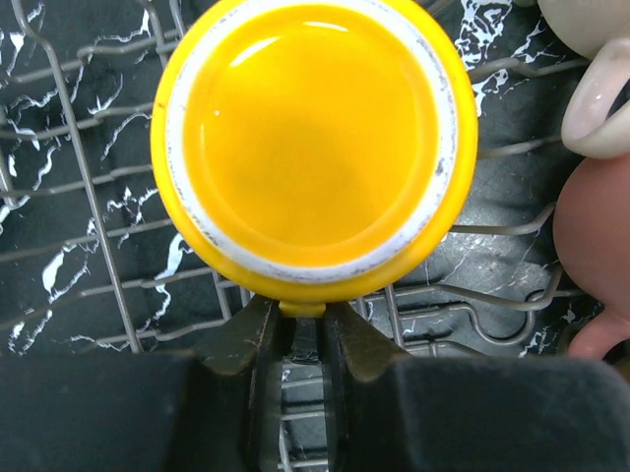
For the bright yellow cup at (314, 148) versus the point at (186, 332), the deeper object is the point at (186, 332).
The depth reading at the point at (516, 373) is 3.3 centimetres.
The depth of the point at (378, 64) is 10.2 centimetres.
